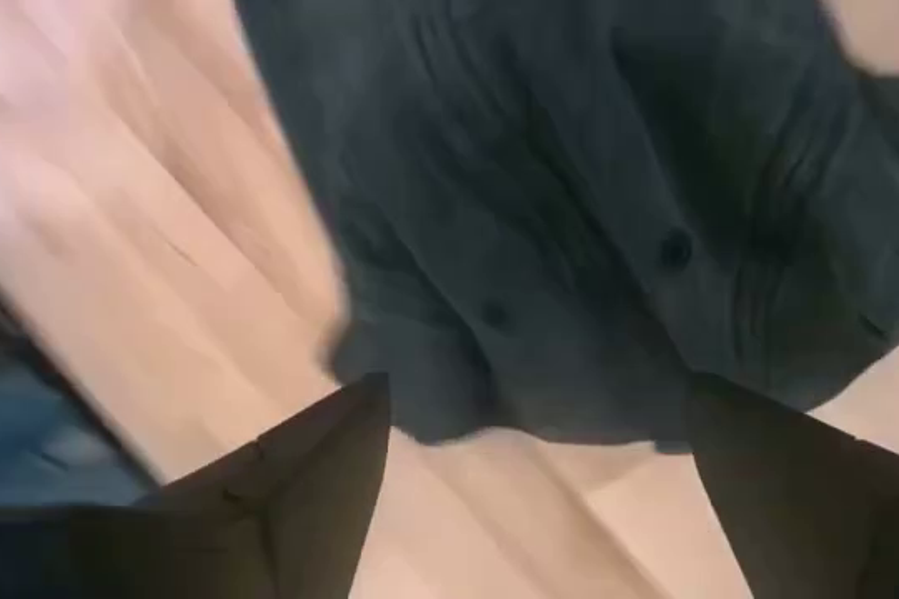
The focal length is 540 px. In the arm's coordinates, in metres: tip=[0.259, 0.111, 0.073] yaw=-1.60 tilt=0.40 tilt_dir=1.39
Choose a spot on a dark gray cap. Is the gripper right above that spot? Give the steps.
Dark gray cap: pixel (630, 217)
Going straight down, the gripper lands at: (610, 297)
Gap right in the picture ~ 0.005 m
Gap up in the picture ~ 0.027 m
Picture right, in the arm's axes = (cos(yaw), sin(yaw)) = (cos(-1.60), sin(-1.60)) = (-0.029, -1.000)
Picture up, in the arm's axes = (-sin(yaw), cos(yaw)) = (1.000, -0.029)
Move = gap right * picture right + gap up * picture up = 0.005 * (-0.029, -1.000) + 0.027 * (1.000, -0.029) = (0.027, -0.006) m
Target = tip + move = (0.259, 0.111) + (0.027, -0.006) = (0.286, 0.105) m
Distance to move = sqrt(0.027**2 + (-0.006)**2) = 0.028 m
Lined up (within 0.02 m)? 0.028 >= 0.02, so no
